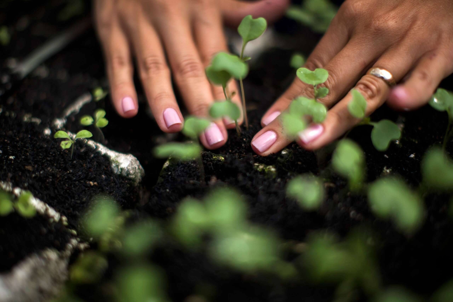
### Does the heart-shaped leaf at (384, 134) stretch wider than 0.8 cm?
Yes

### Work out whether the heart-shaped leaf at (384, 134) or the tiny seedling pair of leaves at (396, 203) is the more distant one.
heart-shaped leaf

### Length of the tiny seedling pair of leaves at (396, 203)? I need it in centimeters.
3.1

### what length is the gold ring at (383, 75)
I need it in centimeters.
2.0

### Straight-line distance, the heart-shaped leaf at (384, 134) to the tiny seedling pair of leaves at (396, 203)? I need it in centimeters.
4.9

### How far away does the green sprout at (249, 35) sit from the point where this was shot? I need it in centimeters.
21.7

### How long is it, the green sprout at (249, 35)? I need it in centimeters.
7.4

